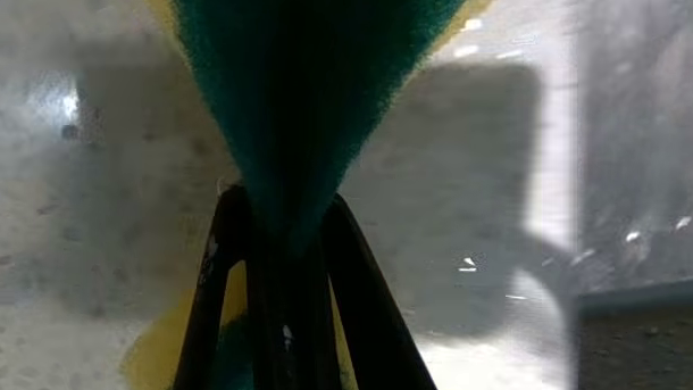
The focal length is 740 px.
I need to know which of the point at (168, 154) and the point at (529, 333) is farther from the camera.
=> The point at (529, 333).
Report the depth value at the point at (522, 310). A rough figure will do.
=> Approximately 177 millimeters.
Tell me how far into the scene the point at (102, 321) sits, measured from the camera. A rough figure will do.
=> Approximately 167 millimeters.
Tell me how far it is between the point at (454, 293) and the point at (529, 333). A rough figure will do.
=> Approximately 20 millimeters.
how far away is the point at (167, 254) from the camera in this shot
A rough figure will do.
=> Approximately 162 millimeters.
